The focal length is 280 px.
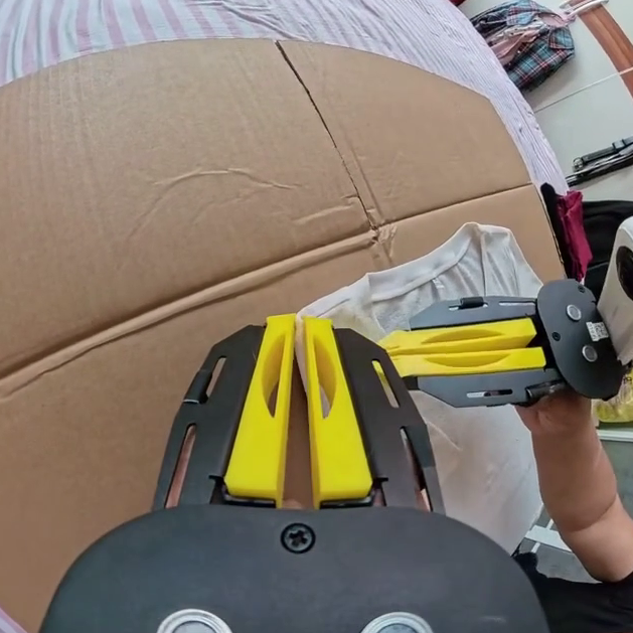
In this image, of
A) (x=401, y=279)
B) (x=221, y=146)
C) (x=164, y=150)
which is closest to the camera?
(x=164, y=150)

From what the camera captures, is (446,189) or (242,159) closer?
(242,159)

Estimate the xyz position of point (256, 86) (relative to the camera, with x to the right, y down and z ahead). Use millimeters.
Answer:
(-67, -281, 272)

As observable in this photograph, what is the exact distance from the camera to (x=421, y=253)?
378mm

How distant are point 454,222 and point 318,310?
0.320 m

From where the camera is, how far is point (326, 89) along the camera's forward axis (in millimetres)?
326

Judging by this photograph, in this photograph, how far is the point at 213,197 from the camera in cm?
24.1

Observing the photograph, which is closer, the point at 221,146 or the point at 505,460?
the point at 221,146

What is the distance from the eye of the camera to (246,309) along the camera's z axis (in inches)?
9.89

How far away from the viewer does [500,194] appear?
56.8 centimetres

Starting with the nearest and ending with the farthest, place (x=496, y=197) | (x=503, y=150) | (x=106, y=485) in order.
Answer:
(x=106, y=485)
(x=496, y=197)
(x=503, y=150)

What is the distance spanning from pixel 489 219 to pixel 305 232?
1.465 feet

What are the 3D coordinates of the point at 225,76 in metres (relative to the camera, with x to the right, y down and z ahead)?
(-0.100, -0.286, 0.253)

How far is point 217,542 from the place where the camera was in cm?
4.4

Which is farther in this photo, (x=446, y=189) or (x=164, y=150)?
(x=446, y=189)

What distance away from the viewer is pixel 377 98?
1.239 ft

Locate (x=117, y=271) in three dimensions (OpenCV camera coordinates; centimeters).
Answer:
(-16.4, -3.8, 19.6)

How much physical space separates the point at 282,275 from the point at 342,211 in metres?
0.111

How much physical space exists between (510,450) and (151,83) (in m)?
0.830

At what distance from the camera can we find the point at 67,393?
16.8cm

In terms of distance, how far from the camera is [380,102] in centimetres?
37.9

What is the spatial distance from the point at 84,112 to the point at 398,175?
0.400 meters

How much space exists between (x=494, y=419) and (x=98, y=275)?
0.602 m
